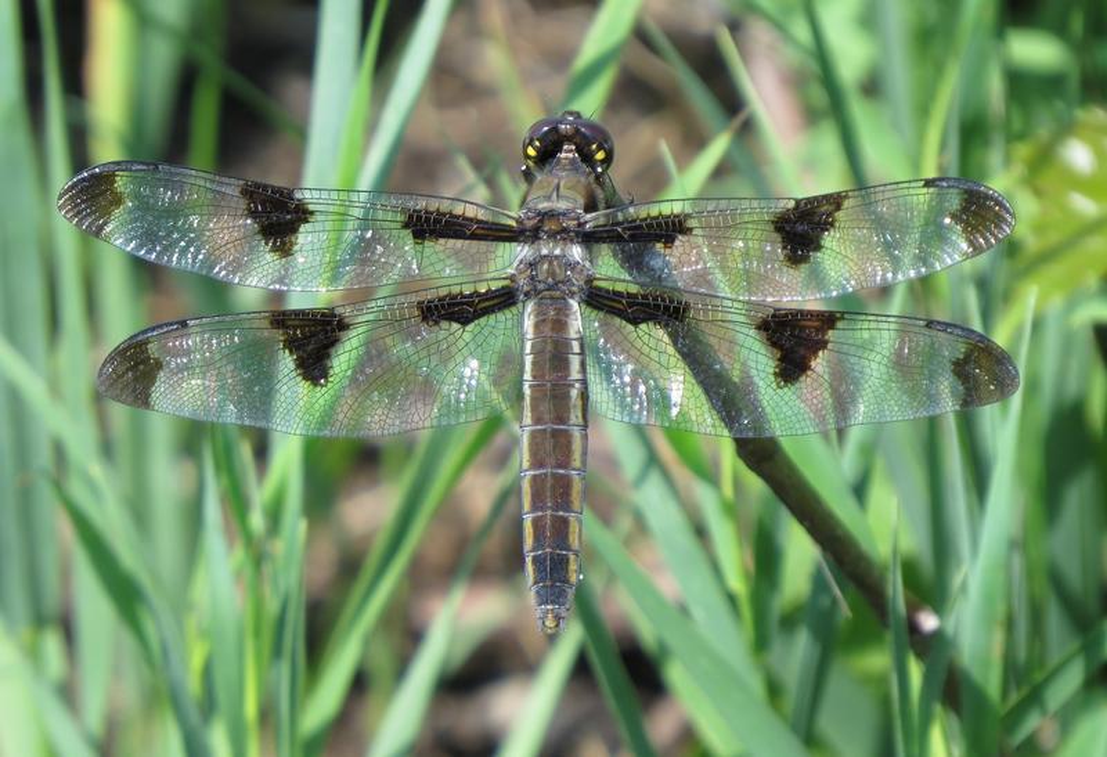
How long is the dragonfly, measured along its longest visible side? (in m) -> 0.080 m.
How far does the dragonfly lie from the point of view of this shot? (in m) -> 0.165 m.
